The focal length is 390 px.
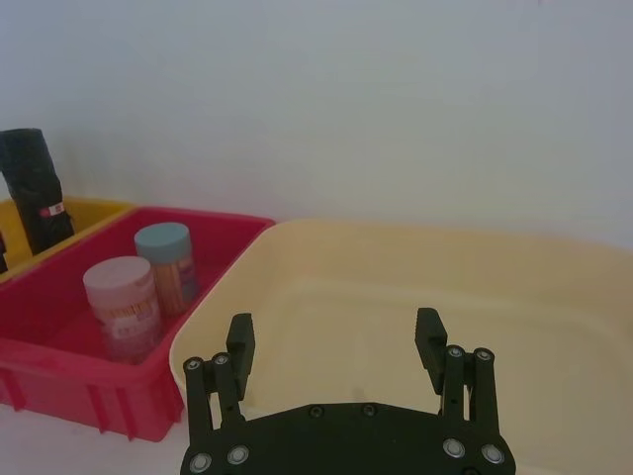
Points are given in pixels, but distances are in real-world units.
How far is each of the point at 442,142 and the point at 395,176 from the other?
0.052 meters

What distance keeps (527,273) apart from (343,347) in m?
0.175

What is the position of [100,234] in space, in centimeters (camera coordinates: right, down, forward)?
(-22.0, -0.4, 39.9)

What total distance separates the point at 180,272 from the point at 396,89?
260 mm

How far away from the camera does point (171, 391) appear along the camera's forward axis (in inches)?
9.88

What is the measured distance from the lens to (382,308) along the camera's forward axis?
1.250 feet

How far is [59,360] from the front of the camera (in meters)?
0.233

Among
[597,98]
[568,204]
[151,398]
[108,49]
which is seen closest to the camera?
[151,398]

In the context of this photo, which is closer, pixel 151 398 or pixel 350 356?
pixel 151 398

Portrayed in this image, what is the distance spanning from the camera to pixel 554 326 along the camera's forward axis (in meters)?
0.336

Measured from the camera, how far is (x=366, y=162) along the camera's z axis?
1.235 feet

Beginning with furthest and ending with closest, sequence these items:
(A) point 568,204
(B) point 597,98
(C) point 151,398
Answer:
1. (A) point 568,204
2. (B) point 597,98
3. (C) point 151,398

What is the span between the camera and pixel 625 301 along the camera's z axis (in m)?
0.319

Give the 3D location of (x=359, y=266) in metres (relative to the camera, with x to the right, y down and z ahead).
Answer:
(0.047, 0.030, 0.400)

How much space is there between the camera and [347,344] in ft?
1.130

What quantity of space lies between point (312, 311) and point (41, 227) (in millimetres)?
317

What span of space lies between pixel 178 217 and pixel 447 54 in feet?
1.052

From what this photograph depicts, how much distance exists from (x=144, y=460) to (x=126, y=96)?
1.157 feet

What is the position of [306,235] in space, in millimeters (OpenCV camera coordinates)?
(-8, -3, 408)

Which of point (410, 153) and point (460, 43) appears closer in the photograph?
point (460, 43)

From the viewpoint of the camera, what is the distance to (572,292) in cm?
33.5

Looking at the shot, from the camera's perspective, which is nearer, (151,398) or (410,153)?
(151,398)

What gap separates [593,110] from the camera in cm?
31.3
